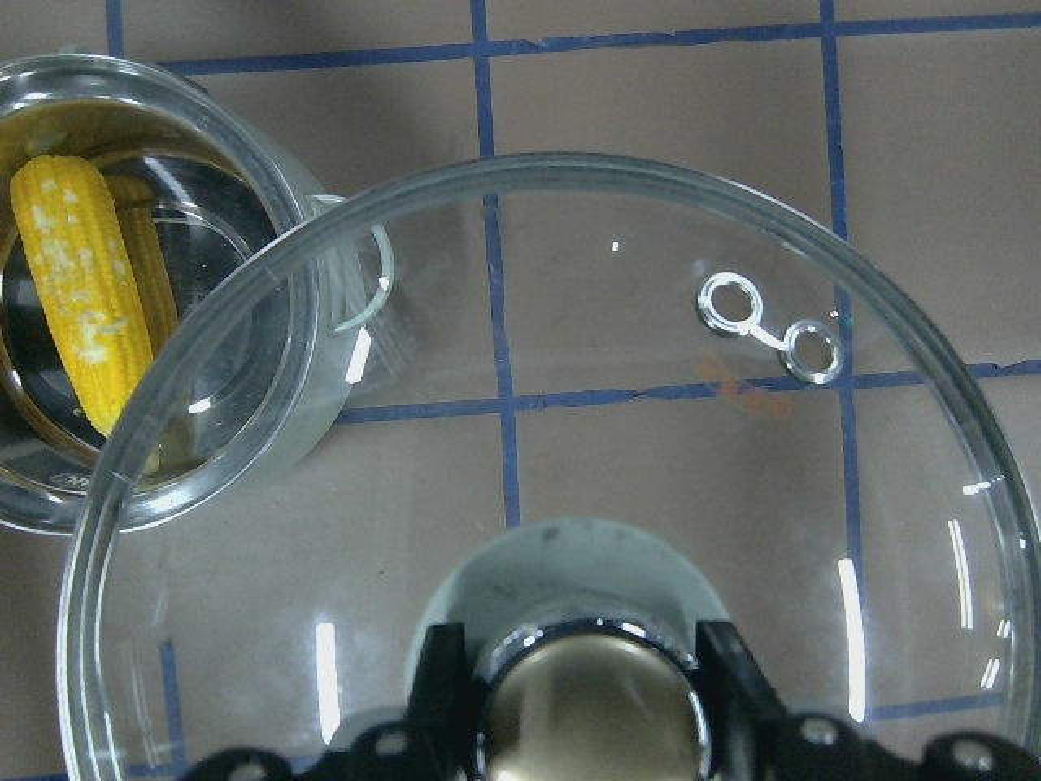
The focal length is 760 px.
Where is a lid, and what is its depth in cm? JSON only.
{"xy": [630, 342], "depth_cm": 50.6}
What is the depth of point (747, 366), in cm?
50.7
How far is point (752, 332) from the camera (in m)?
0.491
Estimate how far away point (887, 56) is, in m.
0.512
